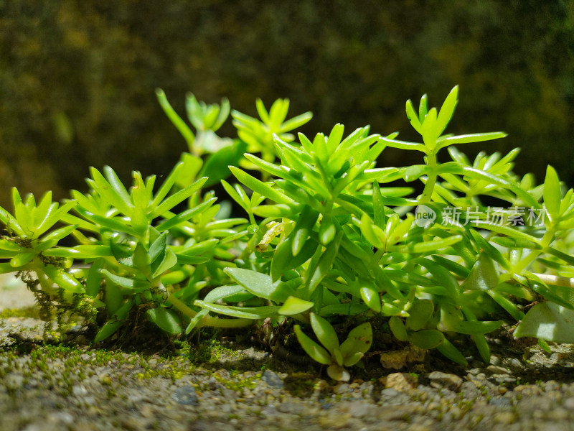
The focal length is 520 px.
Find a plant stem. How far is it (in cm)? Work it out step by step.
Location: (206, 318)
Edge pixels: (160, 288), (252, 324)
Span in the image = √((252 − 160)² + (324 − 288)²) = 99 px
Actual span ≈ 2.9 cm
Depth = focal length × actual span / span in the image = 520 × 2.9 / 99 = 15.2 cm
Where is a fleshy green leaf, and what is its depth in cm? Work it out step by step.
Location: (260, 284)
Edge pixels: (224, 269), (295, 295)
Span in the image = √((295 − 224)² + (295 − 269)²) = 76 px
Actual span ≈ 2.0 cm
Depth = focal length × actual span / span in the image = 520 × 2.0 / 76 = 13.7 cm
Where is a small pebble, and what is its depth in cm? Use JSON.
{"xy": [445, 381], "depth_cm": 13.2}
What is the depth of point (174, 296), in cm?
15.6
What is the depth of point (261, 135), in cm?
20.2
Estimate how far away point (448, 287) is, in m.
0.14
